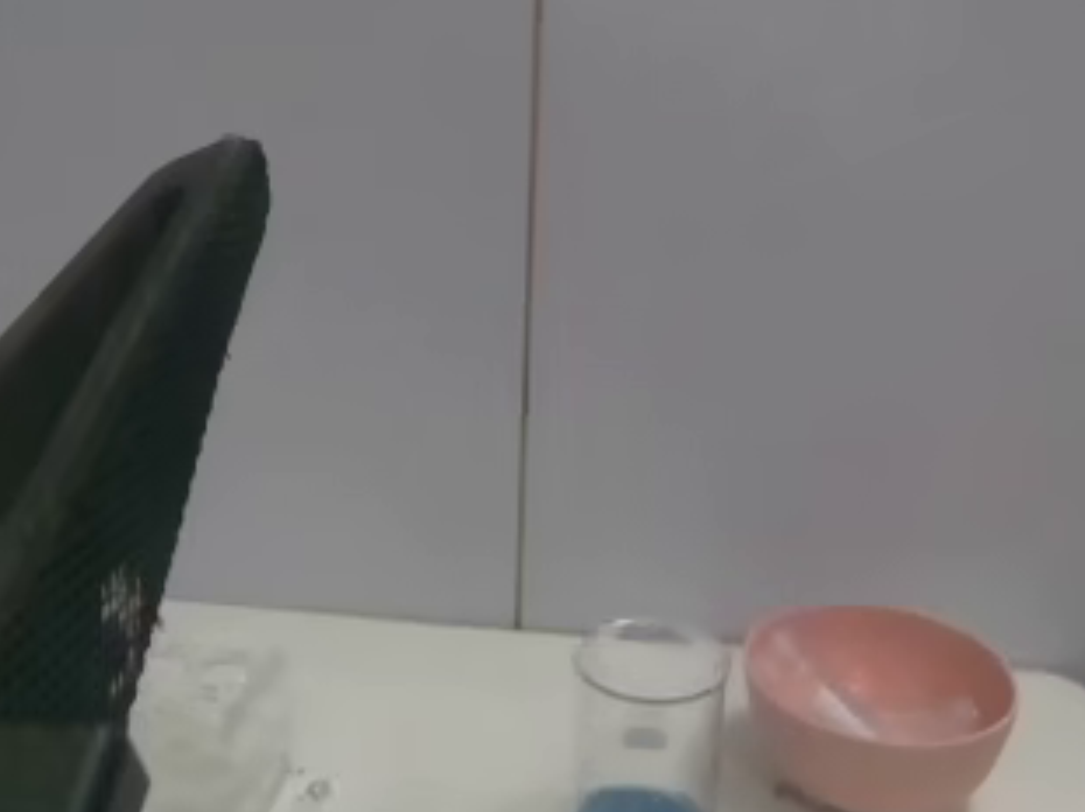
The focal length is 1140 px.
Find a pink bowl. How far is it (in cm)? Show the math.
Position in the image: (883, 694)
Edge pixels: (754, 714), (1013, 714)
Size in the image = 1013 - 754 = 259 px
True size ≈ 14.2 cm
Depth = focal length · true size / size in the image = 1140 · 14.2 / 259 = 62.5 cm
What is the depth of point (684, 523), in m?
0.77
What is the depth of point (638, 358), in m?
0.76
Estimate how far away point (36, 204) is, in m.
0.78
